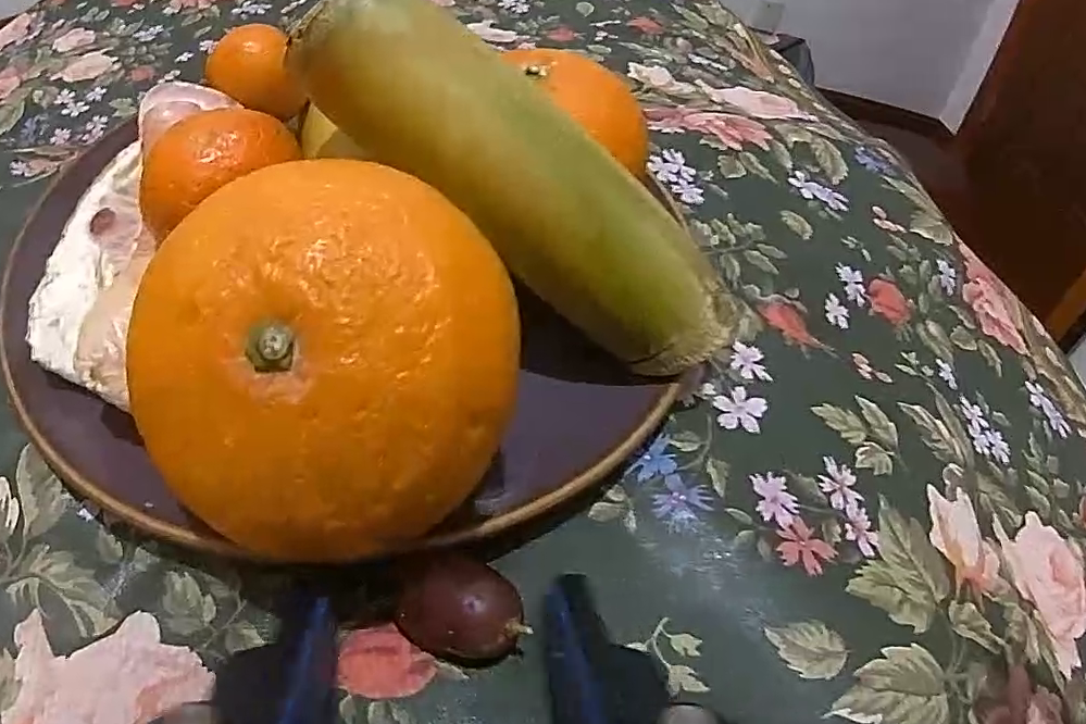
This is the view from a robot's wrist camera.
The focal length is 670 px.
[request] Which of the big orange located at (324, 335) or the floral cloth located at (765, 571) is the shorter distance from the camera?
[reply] the big orange
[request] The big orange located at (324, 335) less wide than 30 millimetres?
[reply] no
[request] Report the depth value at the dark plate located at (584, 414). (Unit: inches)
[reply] 5.8 inches
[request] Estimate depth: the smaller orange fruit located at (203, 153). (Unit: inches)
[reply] 4.8 inches
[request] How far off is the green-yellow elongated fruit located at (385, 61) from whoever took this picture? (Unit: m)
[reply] 0.119 metres
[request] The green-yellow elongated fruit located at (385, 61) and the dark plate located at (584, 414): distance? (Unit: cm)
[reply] 8.6 centimetres
